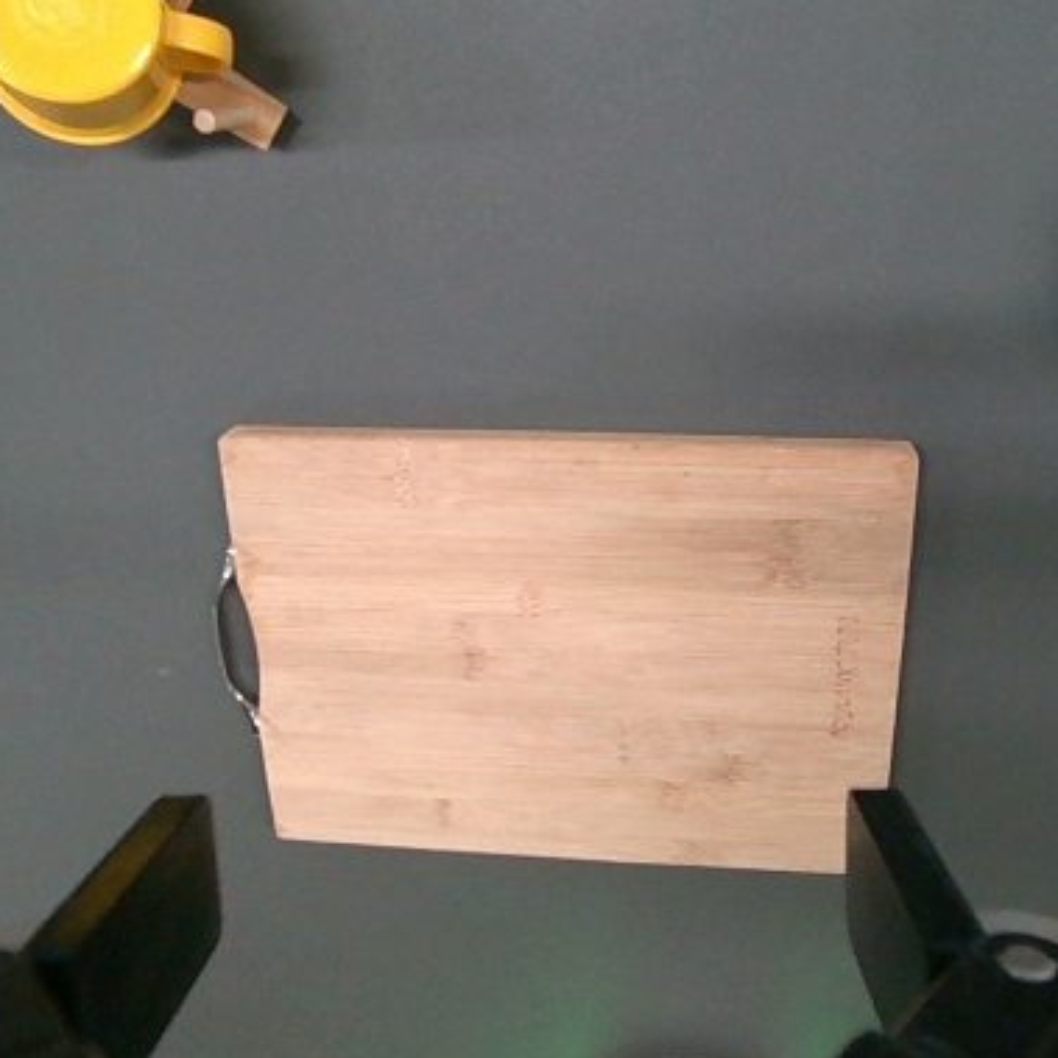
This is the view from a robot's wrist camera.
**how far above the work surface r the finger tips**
35.0 cm.

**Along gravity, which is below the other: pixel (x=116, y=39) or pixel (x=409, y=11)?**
Pixel (x=409, y=11).

